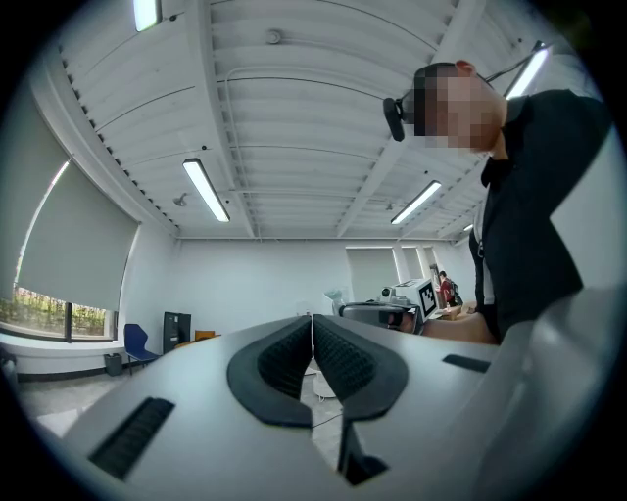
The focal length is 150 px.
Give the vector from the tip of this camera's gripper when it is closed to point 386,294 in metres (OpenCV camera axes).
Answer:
(0.147, 0.048, 0.171)

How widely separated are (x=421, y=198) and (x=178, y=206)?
4.366 m

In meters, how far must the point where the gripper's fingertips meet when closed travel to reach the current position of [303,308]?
3.016

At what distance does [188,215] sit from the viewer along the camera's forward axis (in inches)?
98.91

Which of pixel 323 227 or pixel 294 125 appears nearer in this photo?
pixel 294 125

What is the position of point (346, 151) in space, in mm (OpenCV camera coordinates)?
(436, -1208, 1669)

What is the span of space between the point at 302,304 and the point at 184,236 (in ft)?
10.555

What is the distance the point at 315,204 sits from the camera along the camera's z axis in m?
2.684

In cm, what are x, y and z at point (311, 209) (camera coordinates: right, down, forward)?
(-2.1, -69.5, 280.8)

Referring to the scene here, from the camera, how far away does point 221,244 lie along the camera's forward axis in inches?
124.02

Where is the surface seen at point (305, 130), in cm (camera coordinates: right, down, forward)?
(-7.7, -128.5, 139.8)

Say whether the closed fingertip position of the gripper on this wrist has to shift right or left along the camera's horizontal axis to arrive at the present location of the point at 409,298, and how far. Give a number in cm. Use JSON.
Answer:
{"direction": "right", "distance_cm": 17.3}

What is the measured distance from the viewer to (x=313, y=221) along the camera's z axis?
3.224 m

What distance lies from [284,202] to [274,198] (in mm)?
200

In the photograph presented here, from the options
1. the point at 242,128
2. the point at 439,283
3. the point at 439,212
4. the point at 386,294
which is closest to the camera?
the point at 386,294

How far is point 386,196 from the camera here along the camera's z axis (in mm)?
2509

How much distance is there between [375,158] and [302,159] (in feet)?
3.292

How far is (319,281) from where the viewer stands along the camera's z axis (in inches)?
125.42

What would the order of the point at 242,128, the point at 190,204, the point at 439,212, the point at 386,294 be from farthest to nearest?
the point at 439,212, the point at 190,204, the point at 242,128, the point at 386,294

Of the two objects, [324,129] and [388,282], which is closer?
[324,129]

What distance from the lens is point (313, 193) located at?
7.668ft

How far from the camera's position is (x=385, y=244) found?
13.187 feet

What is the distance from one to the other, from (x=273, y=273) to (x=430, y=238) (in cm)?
502.9

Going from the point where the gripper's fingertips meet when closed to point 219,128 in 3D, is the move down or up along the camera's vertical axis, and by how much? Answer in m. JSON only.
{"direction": "up", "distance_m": 1.243}

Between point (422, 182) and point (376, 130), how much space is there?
144.3 cm

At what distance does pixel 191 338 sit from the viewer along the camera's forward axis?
2.228 m

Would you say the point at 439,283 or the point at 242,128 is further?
the point at 439,283
